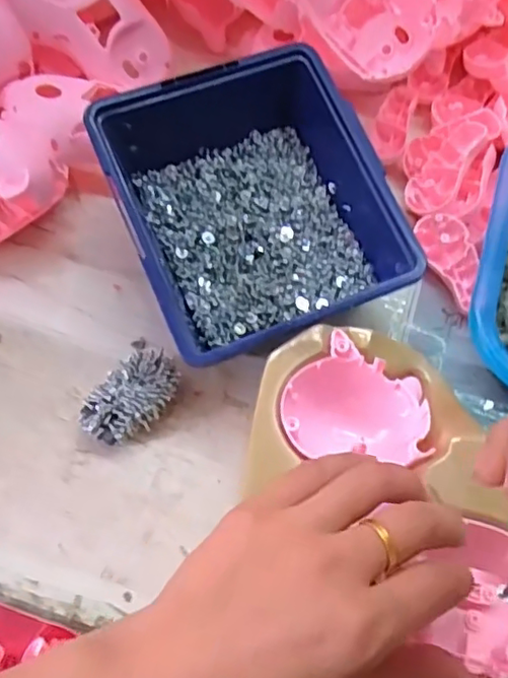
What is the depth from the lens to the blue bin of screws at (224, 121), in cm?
35.5
